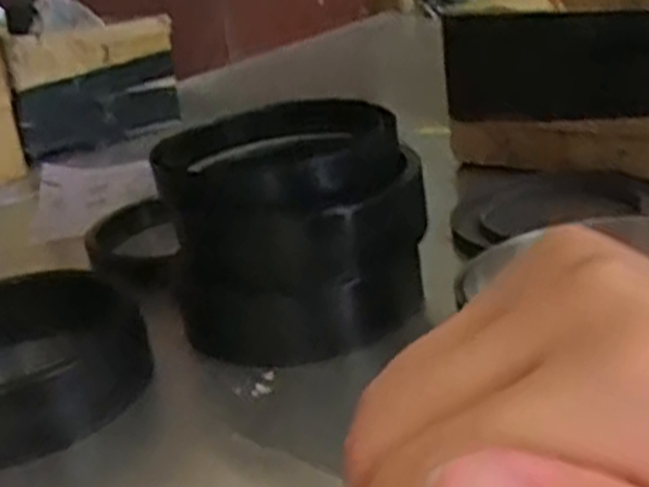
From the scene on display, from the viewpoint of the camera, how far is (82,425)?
614 mm

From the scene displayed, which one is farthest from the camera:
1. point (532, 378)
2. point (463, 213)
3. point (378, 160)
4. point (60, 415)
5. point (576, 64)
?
point (576, 64)

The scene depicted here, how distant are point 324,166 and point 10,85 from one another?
0.622m

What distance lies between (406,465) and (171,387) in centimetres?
50.9

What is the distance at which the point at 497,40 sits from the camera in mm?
935

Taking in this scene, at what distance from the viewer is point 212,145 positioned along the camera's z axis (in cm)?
76.8

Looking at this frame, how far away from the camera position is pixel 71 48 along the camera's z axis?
3.881 ft

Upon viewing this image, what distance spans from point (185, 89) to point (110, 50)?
16.4 cm

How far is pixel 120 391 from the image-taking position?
642mm

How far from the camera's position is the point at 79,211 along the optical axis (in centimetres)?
103.6

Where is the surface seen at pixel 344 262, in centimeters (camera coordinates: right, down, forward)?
(1.4, 1.3, 64.4)

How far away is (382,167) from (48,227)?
18.56 inches

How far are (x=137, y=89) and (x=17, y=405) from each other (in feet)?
2.450

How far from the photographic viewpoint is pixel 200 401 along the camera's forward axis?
616mm

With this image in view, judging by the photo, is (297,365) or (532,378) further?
(297,365)

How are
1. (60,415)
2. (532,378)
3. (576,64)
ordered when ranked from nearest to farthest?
(532,378) < (60,415) < (576,64)

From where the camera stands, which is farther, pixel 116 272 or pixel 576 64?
pixel 576 64

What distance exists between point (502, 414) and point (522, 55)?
0.872 m

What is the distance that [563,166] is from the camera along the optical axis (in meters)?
0.925

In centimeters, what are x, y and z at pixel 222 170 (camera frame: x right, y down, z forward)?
(-7.2, -5.1, 65.1)

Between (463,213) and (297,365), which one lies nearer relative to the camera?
(297,365)

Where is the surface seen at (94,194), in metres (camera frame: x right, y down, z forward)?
(-0.266, -0.056, 1.072)

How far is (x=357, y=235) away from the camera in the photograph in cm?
64.1
